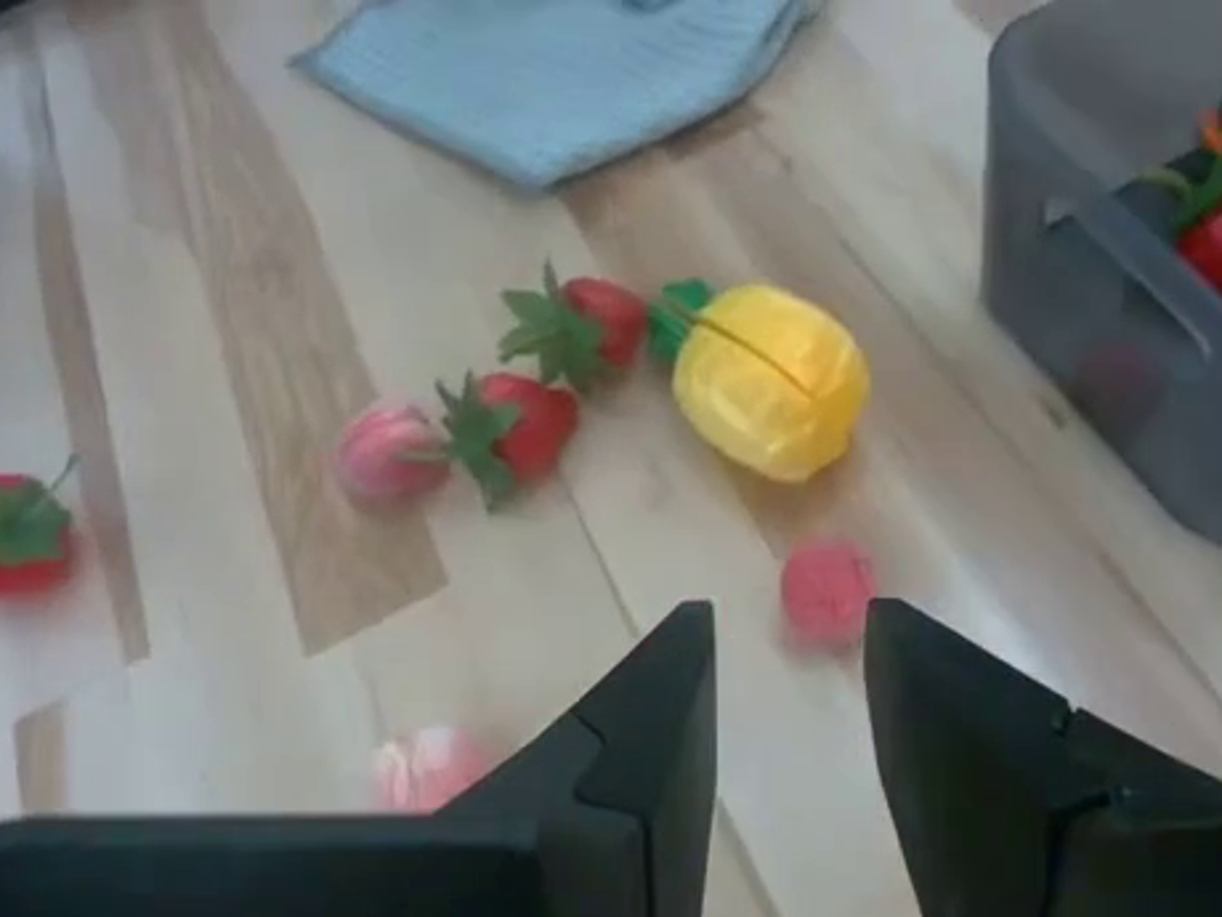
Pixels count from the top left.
Q: Is the fruit at (769, 376) small enough across to fit a 3.6 centimeters opening? (Y/N)
A: N
Q: camera to the fruit at (769, 376) distance pls
Roughly is fine.
A: about 22 centimeters
